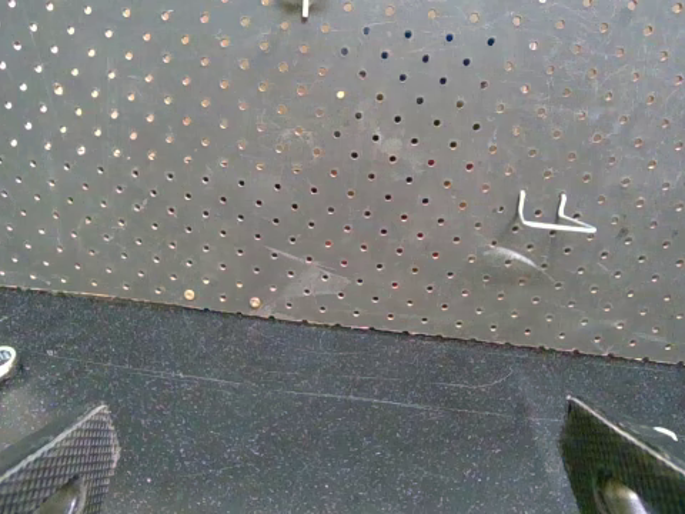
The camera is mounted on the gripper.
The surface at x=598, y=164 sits 0.311 m from the camera.
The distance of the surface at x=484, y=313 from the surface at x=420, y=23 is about 0.207 m.
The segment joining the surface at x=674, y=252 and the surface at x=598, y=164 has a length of 0.086 m.
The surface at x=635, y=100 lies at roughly 0.297 m from the camera.
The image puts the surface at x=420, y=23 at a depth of 0.288 m.
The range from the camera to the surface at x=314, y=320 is 0.364 m.
